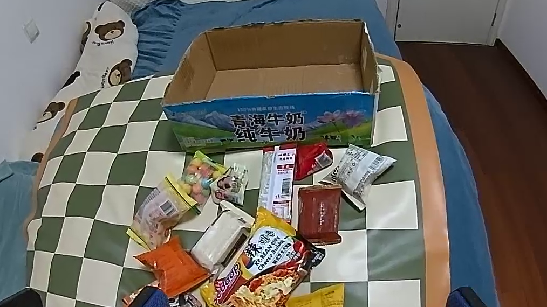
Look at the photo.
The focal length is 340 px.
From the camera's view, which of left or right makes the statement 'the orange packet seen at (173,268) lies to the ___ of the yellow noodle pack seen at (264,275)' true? Left.
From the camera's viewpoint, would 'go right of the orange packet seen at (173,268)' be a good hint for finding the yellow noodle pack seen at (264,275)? Yes.
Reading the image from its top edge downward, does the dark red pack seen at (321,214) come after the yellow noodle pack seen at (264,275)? No.
